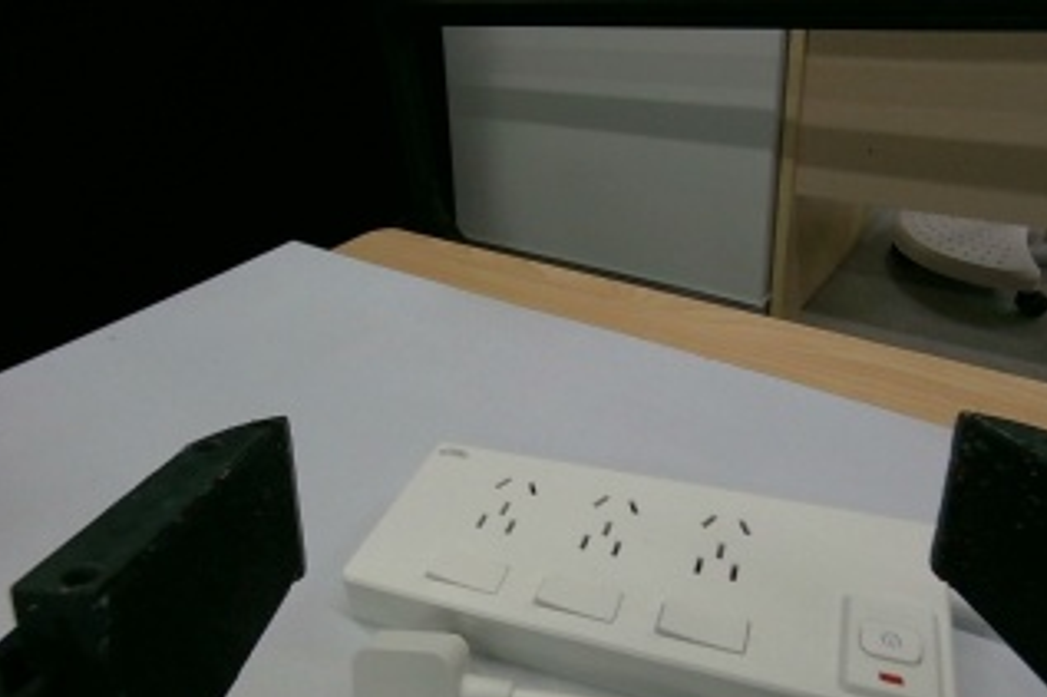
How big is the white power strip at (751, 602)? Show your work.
True size: about 21.0 cm
Edge pixels: (392, 506), (954, 657)
Apparent size = sqrt((954 - 392)^2 + (657 - 506)^2) = 582 px
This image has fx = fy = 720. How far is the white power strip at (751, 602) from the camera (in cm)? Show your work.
Depth = focal length * true size / apparent size = 720 * 21.0 / 582 = 26.0 cm
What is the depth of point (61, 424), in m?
0.425
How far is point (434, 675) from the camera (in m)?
0.225
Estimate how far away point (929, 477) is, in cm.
32.3
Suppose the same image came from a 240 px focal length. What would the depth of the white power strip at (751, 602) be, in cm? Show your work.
Depth = focal length * true size / apparent size = 240 * 21.0 / 582 = 8.7 cm
